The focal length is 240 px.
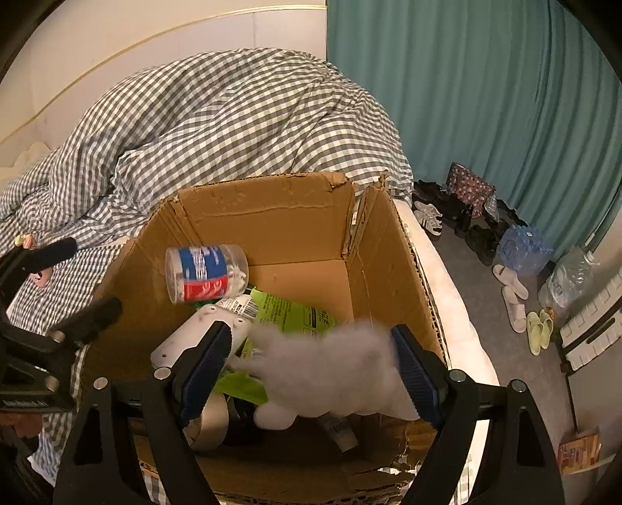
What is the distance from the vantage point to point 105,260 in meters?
0.388

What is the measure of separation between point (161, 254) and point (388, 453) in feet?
0.993

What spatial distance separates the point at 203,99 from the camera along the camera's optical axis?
0.335 meters

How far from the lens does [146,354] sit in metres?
0.192

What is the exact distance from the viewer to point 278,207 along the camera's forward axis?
0.922 ft

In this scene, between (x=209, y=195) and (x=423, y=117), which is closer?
(x=209, y=195)

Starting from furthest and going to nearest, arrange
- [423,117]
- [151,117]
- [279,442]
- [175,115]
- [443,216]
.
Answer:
[443,216], [423,117], [175,115], [151,117], [279,442]

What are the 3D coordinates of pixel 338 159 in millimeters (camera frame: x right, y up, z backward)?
(44, 161, -358)

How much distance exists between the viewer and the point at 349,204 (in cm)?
27.6

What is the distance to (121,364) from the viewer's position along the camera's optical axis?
15.3 cm

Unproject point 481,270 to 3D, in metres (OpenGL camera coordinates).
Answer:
(0.960, -0.058, -1.112)

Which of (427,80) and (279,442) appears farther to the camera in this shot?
(427,80)

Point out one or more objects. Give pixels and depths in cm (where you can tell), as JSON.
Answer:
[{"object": "clear plastic jar", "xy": [206, 272]}, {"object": "bunched grey checked duvet", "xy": [233, 117], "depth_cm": 31.8}, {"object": "green packet", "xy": [288, 311], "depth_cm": 24.2}, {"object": "open cardboard box", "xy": [272, 218], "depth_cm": 29.3}, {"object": "blurred white plush toy", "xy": [331, 369]}]

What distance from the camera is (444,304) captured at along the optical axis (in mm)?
293

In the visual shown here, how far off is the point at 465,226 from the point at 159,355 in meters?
1.598

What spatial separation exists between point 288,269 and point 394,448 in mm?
272

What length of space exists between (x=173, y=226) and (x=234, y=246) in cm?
8.6

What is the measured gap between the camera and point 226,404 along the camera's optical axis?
0.185 meters
